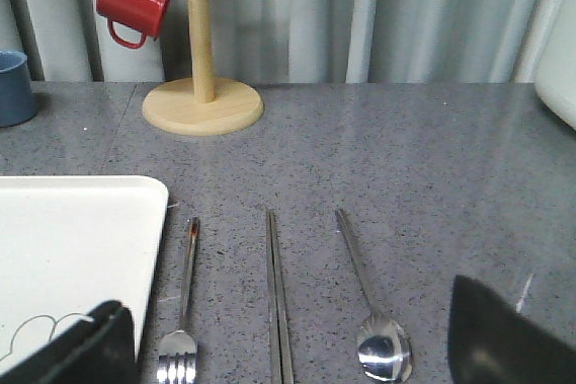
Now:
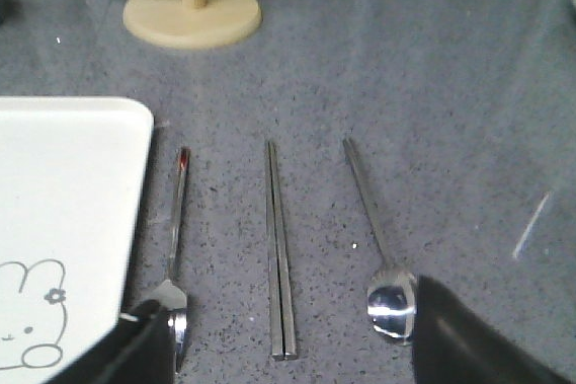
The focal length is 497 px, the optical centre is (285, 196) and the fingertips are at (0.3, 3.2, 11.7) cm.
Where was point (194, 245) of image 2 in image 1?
[203, 301]
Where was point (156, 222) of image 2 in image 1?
[169, 281]
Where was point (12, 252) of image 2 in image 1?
[43, 307]
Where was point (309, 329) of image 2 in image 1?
[305, 373]
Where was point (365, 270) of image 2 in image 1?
[356, 321]
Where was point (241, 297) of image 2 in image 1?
[244, 345]
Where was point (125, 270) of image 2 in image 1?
[141, 321]
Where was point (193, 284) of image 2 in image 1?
[202, 334]
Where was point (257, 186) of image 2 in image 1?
[259, 250]
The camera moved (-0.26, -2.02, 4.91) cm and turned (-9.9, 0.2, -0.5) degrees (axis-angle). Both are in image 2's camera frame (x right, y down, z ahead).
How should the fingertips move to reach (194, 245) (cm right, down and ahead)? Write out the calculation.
Match in image 1: (203, 301)
Lens distortion: small
Without the rotation = (203, 301) rotated by (9.9, -0.2, 0.5) degrees = (202, 213)
Parallax in y = 213 - 245 = -32 px
Pixels from centre = 213 - 196 = 17 px
Depth = (focal length * move down - pixels from centre * move ahead) / parallax = (497 * (-2.02) - 17 * 4.91) / (-32) = (-1003.94 - 83.47) / (-32) = -1087.41 / (-32) = 34.0 cm
Right of the camera = (x - centre x) * depth / focal length = (194 - 285) * 34.0 / 497 = -6.2 cm
Down from the camera = (y - centre y) * depth / focal length = (245 - 196) * 34.0 / 497 = 3.4 cm
From the fingertips = (right, down, depth) - fingertips = (-6.2, 3.4, 34.0) - (0.3, 3.2, 11.7) = (-6.5, 0.2, 22.3) cm
If I closed now, would that point be between the fingertips? no
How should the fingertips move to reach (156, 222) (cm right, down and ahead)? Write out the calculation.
Match in image 1: (169, 281)
Lens distortion: small
Without the rotation = (169, 281) rotated by (9.9, -0.2, 0.5) degrees = (168, 193)
Parallax in y = 193 - 222 = -29 px
Pixels from centre = 193 - 196 = -3 px
Depth = (focal length * move down - pixels from centre * move ahead) / parallax = (497 * (-2.02) - (-3) * 4.91) / (-29) = (-1003.94 - (-14.73)) / (-29) = -989.21 / (-29) = 34.1 cm
Right of the camera = (x - centre x) * depth / focal length = (156 - 285) * 34.1 / 497 = -8.9 cm
Down from the camera = (y - centre y) * depth / focal length = (222 - 196) * 34.1 / 497 = 1.8 cm
From the fingertips = (right, down, depth) - fingertips = (-8.9, 1.8, 34.1) - (0.3, 3.2, 11.7) = (-9.2, -1.4, 22.4) cm
If I closed now, would that point be between the fingertips? no
